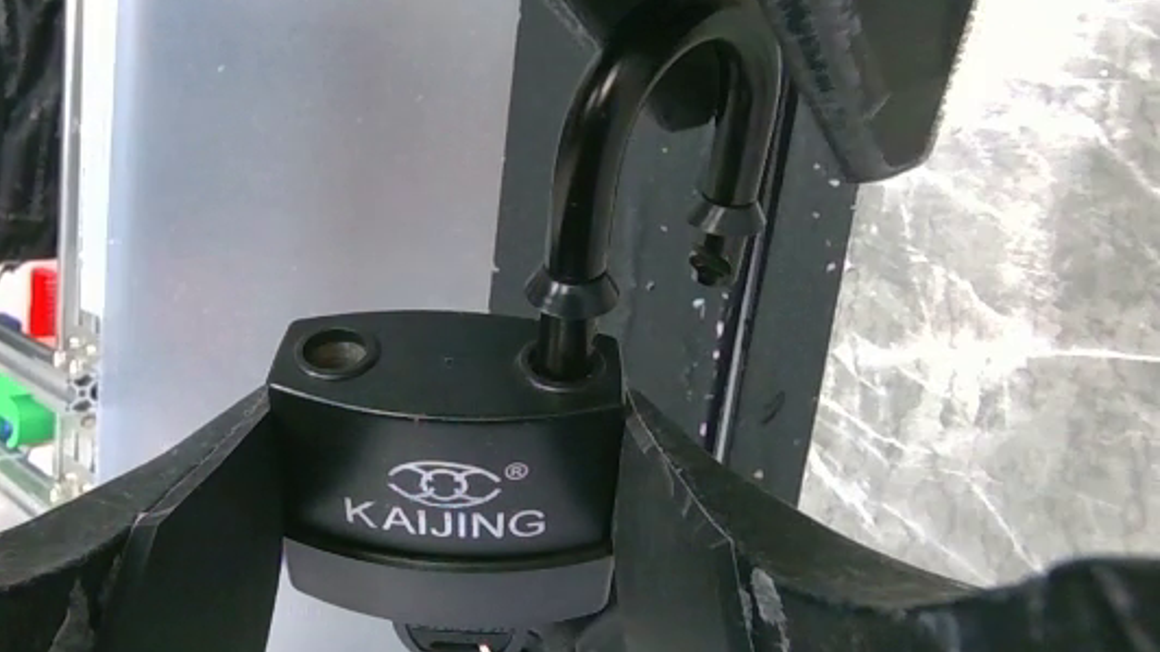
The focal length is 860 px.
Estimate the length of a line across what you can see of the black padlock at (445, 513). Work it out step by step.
Actual span ≈ 5.1 cm
Opposite edges: (445, 312), (445, 624)
Span in the image = 624 − 312 = 312 px
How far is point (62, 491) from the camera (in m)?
0.707
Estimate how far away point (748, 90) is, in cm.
11.9
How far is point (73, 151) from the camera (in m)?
0.685
